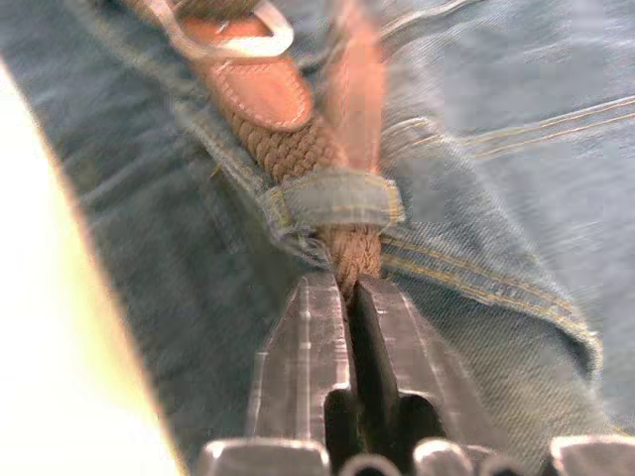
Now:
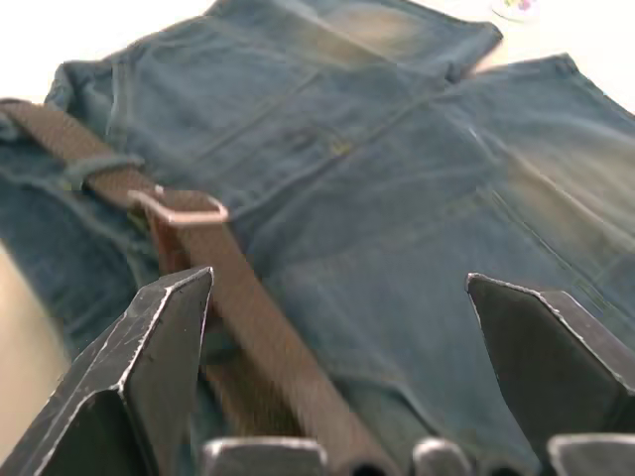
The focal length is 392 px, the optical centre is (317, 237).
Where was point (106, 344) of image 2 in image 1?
on the gripper
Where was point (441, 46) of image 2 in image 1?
out of view
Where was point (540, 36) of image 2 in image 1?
out of view
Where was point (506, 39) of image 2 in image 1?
out of view
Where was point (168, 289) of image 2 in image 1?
on the gripper
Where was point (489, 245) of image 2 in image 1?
out of view
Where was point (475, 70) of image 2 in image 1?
out of view
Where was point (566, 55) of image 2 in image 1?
out of view
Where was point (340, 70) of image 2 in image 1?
out of view
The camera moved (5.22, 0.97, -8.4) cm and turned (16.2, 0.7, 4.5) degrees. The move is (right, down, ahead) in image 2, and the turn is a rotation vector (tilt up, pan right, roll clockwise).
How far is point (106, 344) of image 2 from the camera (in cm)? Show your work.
Match in image 1: it moves with the camera, so can't triangulate
Estimated depth ≈ 6.4 cm
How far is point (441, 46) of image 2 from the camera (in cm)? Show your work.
Match in image 1: out of view, so can't triangulate
Estimated depth ≈ 40.2 cm
